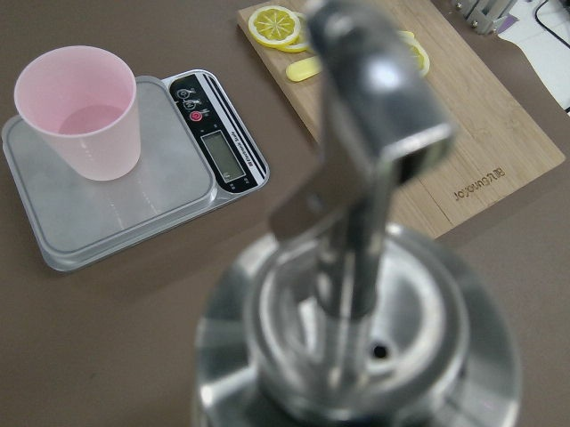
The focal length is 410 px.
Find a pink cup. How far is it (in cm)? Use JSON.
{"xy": [76, 91], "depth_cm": 31.4}
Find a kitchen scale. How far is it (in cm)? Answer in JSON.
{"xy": [200, 162], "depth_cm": 36.4}
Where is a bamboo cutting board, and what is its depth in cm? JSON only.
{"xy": [503, 151], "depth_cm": 44.3}
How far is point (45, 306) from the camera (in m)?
0.33
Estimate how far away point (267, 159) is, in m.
0.42
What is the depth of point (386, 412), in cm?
11.9
